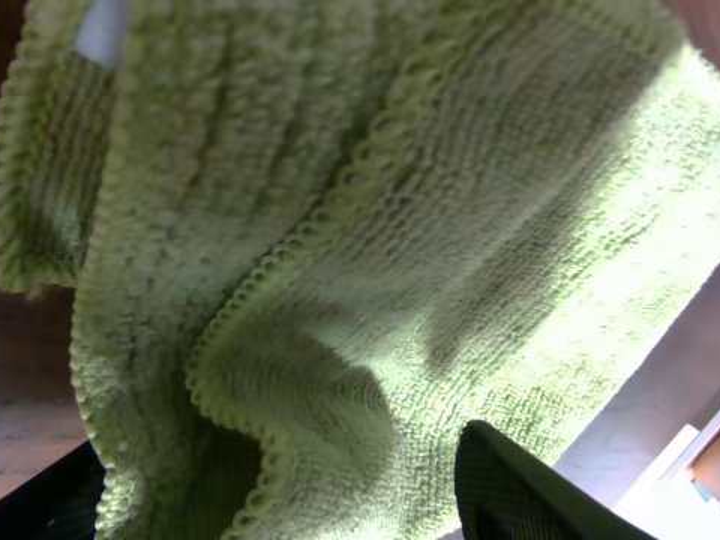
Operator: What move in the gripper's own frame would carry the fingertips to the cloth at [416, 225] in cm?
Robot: Right: 2.2 centimeters, up: 4.1 centimeters, forward: 1.1 centimeters.
